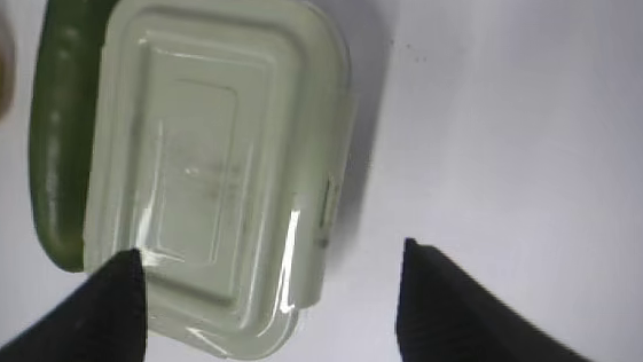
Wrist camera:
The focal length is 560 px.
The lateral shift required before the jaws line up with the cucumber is 3.5 in left.
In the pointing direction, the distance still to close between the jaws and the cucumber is 6.0 in.
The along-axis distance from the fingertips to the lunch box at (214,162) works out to 3.9 in.
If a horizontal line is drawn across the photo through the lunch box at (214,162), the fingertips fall below it.
